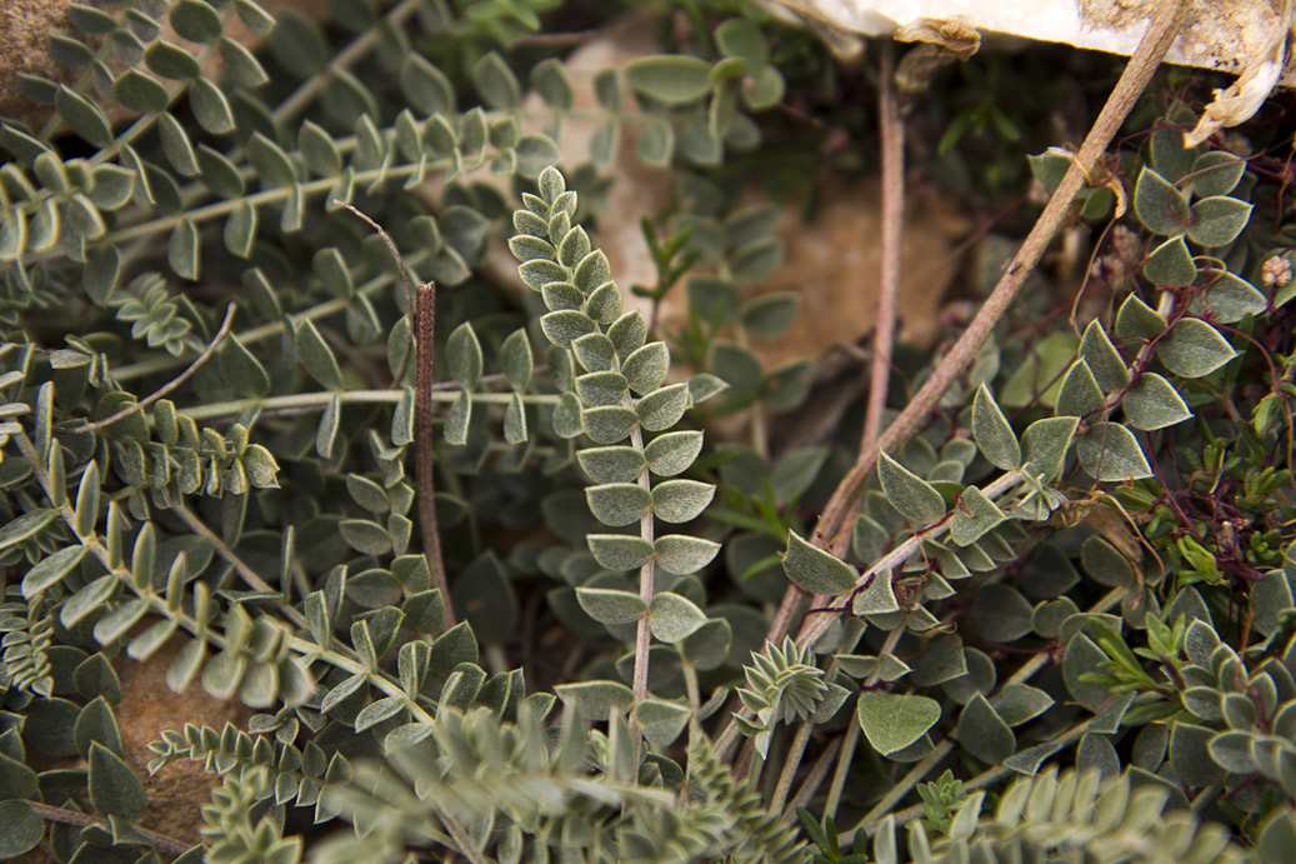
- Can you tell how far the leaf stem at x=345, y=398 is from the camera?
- It's about 0.184 m away.
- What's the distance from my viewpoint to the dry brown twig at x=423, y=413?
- Maybe 0.175 m.
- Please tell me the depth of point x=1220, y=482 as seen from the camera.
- 0.170 m from the camera.
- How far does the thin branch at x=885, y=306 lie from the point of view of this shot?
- It's roughly 0.209 m from the lens.
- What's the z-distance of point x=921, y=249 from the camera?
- About 0.245 m.
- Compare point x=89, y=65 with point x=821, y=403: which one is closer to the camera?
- Point x=89, y=65 sits closer.
